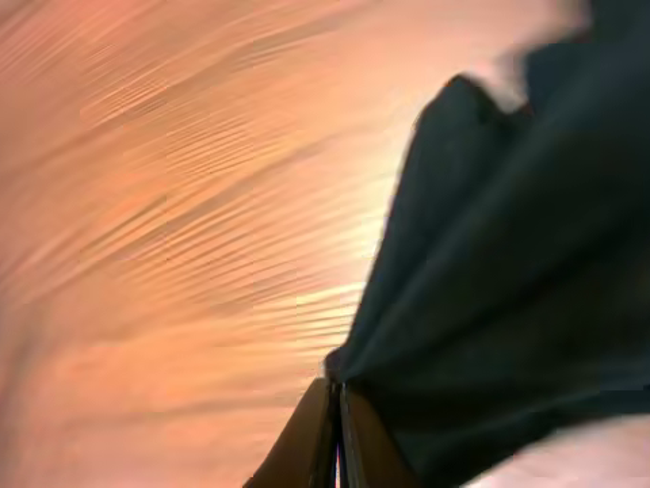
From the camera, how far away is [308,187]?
0.361 metres

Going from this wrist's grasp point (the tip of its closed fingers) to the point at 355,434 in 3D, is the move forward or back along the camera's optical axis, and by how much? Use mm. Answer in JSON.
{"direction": "back", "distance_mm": 27}

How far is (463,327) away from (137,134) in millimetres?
346

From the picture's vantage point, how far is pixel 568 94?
0.914ft

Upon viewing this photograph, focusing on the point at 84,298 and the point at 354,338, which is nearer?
the point at 354,338

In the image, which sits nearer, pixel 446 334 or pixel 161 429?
pixel 446 334

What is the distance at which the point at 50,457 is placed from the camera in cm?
48.0

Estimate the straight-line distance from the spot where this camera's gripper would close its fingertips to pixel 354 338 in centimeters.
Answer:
25.1

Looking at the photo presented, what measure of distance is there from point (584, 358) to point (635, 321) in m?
0.037

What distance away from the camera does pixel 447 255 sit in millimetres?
303

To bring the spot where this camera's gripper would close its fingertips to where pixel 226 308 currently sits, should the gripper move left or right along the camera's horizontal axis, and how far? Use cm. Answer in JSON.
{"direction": "left", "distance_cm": 8.9}

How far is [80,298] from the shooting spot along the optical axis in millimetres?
460

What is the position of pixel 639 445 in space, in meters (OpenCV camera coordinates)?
(0.203, 0.129, 0.275)

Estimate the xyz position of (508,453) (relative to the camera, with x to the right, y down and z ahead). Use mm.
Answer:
(129, 147, 304)

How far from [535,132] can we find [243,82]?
0.792 feet

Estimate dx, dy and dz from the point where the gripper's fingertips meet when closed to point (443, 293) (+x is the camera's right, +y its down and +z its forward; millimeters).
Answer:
(80, 0, 207)

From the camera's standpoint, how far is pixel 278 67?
1.212 ft

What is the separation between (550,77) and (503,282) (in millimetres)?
141

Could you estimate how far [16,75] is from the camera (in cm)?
49.2

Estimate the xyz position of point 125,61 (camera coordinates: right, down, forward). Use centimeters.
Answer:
(-19.6, -17.9, 43.2)

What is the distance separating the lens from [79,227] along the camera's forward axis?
459mm

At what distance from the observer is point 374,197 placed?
340 mm

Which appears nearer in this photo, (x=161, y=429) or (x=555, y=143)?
(x=555, y=143)

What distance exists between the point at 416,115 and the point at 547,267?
14.2cm

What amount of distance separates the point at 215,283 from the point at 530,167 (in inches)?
10.70

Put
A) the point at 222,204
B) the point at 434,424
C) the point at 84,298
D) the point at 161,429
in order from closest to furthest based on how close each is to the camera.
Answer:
1. the point at 434,424
2. the point at 222,204
3. the point at 161,429
4. the point at 84,298

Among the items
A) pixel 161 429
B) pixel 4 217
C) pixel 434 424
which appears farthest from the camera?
pixel 4 217
